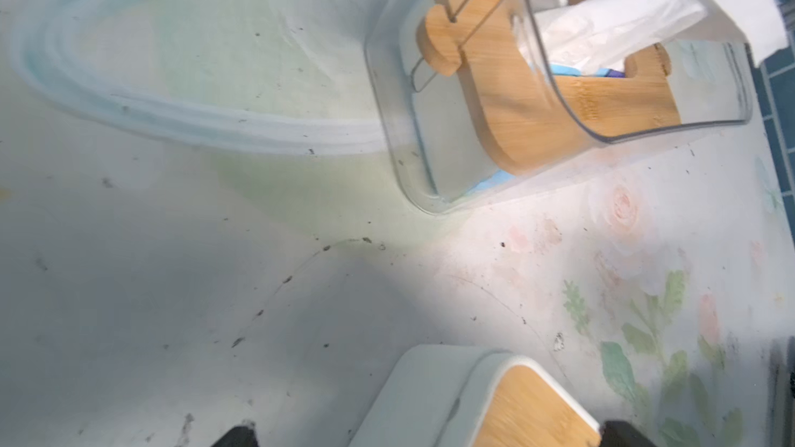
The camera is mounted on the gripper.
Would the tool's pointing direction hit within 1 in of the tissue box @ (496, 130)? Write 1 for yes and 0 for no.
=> 0
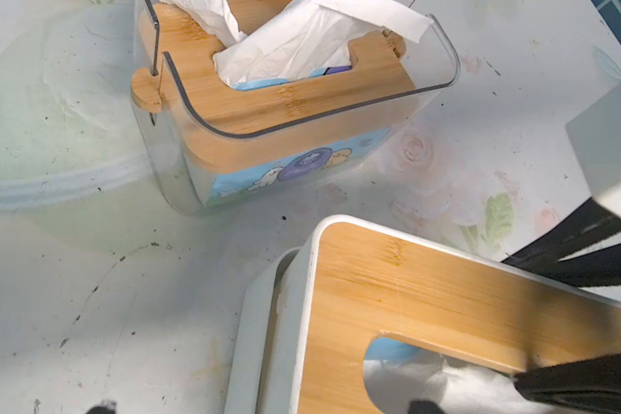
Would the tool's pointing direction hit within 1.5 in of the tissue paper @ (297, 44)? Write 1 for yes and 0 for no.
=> 0
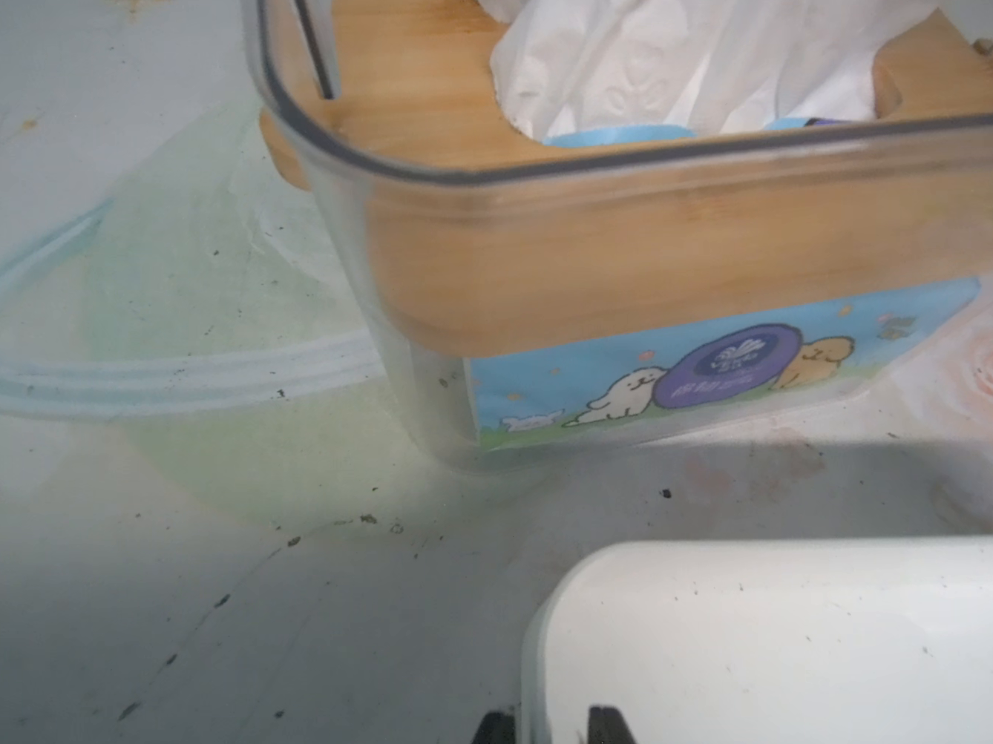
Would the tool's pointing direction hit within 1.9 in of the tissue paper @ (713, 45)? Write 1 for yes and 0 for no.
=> 0
